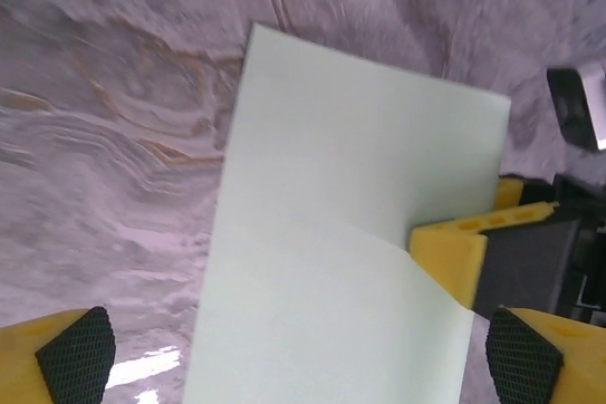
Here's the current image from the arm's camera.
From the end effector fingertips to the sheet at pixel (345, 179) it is five inches.
